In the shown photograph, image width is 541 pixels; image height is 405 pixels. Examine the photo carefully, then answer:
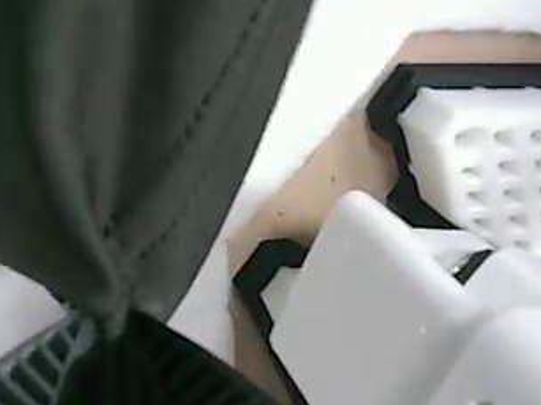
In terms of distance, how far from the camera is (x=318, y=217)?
0.674ft

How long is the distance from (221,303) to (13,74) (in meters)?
0.090

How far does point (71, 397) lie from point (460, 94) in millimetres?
121

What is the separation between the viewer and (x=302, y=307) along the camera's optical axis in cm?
18.0

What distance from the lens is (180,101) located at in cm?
15.3

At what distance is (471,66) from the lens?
196 millimetres

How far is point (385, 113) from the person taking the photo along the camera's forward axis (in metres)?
0.193

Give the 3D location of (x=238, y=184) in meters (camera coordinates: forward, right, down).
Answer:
(0.183, -0.007, -0.004)

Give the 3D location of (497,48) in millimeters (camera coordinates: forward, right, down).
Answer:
(200, 54, -37)

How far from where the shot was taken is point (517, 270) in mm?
172

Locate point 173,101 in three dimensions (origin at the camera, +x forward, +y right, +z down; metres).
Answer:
(0.153, -0.019, -0.020)

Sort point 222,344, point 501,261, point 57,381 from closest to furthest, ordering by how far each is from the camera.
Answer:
point 57,381 < point 501,261 < point 222,344

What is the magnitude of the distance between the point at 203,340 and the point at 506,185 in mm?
83

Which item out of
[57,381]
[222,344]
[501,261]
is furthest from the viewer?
[222,344]

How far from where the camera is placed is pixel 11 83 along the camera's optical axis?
13.4 centimetres

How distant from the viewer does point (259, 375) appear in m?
0.222

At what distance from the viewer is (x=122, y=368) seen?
0.118m

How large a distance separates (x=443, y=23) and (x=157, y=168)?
77 millimetres

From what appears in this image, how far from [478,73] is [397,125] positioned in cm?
2.3

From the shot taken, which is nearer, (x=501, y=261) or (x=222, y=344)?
(x=501, y=261)

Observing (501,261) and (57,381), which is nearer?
(57,381)

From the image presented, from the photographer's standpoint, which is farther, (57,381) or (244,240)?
(244,240)
